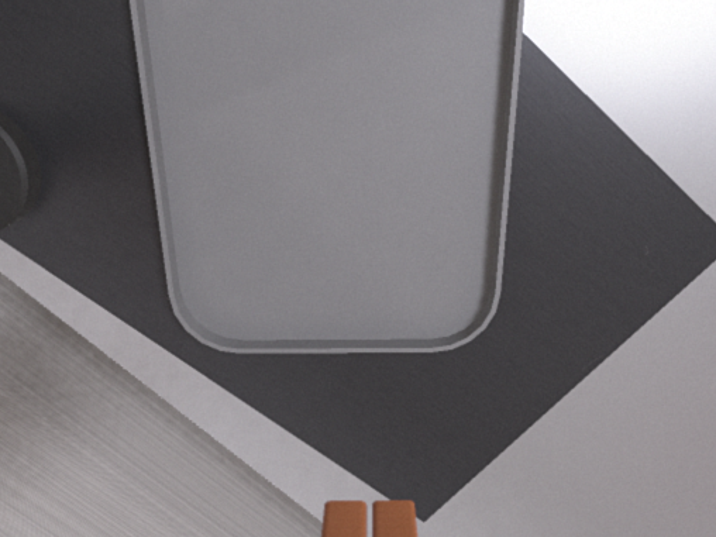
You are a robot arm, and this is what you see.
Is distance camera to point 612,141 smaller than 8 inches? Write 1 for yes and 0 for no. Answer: 0
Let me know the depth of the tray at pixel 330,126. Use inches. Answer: 15.1 inches.
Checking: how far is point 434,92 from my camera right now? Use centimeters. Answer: 37.5 centimeters.
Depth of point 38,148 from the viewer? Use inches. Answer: 15.5 inches.
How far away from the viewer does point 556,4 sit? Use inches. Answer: 14.1 inches.
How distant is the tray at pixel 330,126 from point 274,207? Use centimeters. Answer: 7.1 centimeters.
